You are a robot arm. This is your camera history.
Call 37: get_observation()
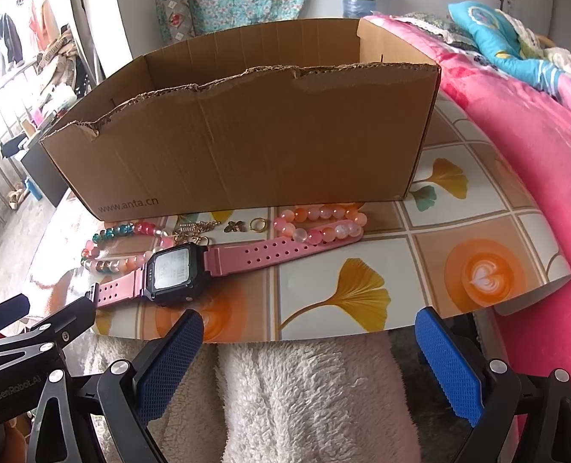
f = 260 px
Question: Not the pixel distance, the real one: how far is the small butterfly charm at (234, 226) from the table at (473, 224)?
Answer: roughly 17.6 cm

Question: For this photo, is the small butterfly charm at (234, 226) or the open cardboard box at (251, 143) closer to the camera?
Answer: the open cardboard box

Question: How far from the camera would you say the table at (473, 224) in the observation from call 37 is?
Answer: roughly 15.2 cm

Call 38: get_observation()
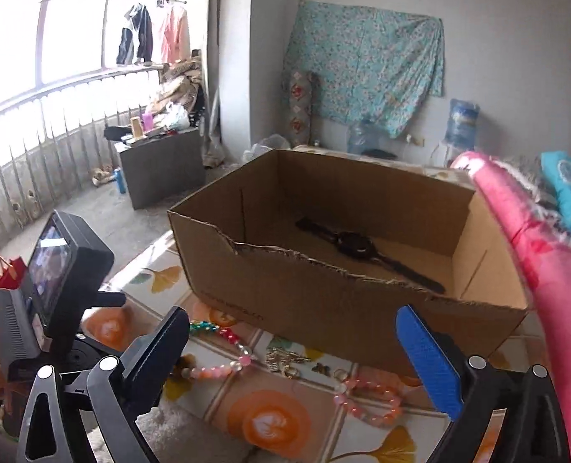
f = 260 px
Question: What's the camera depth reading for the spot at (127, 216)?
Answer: roughly 138.3 cm

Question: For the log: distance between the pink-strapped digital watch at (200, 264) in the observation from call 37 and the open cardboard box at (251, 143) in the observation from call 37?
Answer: roughly 8.5 cm

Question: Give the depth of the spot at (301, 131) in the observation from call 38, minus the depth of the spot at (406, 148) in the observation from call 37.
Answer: 190.8 cm

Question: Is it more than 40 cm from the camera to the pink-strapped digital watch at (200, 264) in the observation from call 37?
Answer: no

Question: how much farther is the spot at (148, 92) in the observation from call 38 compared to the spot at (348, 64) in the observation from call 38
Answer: roughly 32.6 cm

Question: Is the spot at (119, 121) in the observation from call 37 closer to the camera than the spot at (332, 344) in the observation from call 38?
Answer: yes

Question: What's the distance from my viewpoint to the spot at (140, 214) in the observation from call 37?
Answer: roughly 21.1 cm

